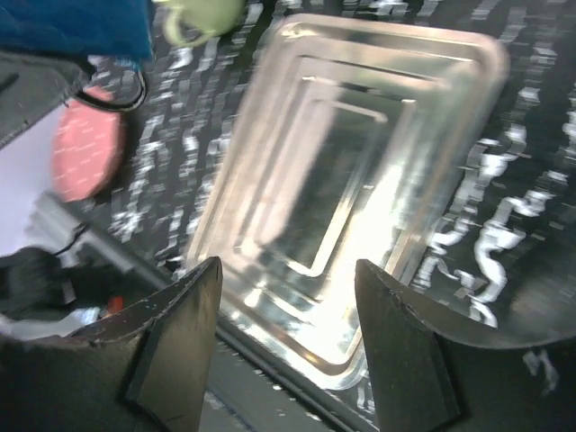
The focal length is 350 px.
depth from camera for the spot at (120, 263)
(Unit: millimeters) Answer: 529 millimeters
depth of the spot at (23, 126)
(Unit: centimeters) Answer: 20.0 centimeters
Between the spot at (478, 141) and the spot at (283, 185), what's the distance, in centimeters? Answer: 19.6 centimeters
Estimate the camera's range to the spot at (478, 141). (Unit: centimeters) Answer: 29.9 centimeters
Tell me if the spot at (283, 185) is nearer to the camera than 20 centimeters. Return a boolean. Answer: False
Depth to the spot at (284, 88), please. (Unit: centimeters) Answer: 41.0 centimeters
